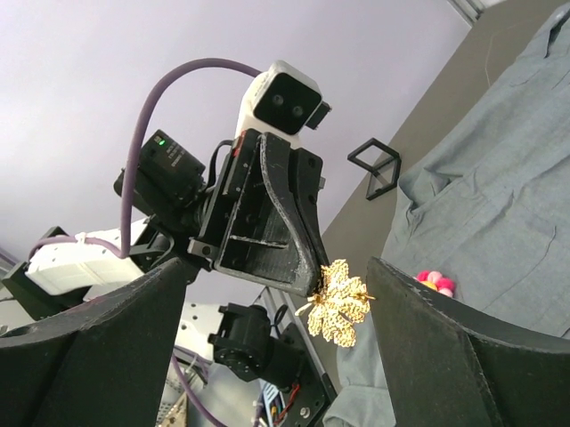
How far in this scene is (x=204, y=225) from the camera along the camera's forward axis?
0.244 m

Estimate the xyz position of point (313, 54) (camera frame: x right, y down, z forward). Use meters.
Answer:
(0.058, -0.333, 0.714)

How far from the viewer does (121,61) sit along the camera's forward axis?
65.2cm

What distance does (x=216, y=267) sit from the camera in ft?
0.745

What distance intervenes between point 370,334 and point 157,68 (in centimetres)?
60.5

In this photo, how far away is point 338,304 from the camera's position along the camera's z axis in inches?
6.31

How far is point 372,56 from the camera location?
738mm

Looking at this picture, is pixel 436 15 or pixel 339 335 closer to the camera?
pixel 339 335

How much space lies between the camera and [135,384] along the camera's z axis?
3.81 inches

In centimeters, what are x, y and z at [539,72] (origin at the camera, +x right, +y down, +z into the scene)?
(33.6, -19.0, 45.5)

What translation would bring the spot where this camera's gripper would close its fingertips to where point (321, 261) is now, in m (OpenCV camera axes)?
(0.023, 0.003, 0.034)

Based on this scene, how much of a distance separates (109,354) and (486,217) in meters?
0.422

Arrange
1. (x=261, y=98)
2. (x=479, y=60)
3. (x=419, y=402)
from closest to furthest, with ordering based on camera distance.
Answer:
(x=419, y=402) → (x=261, y=98) → (x=479, y=60)

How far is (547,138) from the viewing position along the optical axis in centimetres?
38.7

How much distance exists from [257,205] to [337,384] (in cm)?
33.1

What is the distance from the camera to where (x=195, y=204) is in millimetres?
306

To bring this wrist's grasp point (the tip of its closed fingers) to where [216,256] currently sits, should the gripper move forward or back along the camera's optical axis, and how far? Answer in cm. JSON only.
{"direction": "forward", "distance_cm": 8.8}

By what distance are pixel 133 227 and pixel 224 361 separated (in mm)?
222

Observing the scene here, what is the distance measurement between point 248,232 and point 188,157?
0.115 metres

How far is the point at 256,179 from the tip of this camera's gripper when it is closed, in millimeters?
103

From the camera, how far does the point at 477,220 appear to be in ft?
1.346

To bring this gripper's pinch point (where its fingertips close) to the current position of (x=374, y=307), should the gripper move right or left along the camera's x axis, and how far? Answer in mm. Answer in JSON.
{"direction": "right", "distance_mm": 39}

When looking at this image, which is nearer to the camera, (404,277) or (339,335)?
(404,277)

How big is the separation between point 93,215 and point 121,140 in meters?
0.167

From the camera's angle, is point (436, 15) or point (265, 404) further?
point (436, 15)

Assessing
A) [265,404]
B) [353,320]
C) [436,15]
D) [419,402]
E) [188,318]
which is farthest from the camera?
[436,15]

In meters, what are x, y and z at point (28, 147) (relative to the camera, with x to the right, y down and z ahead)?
(-0.490, -0.133, 0.660)
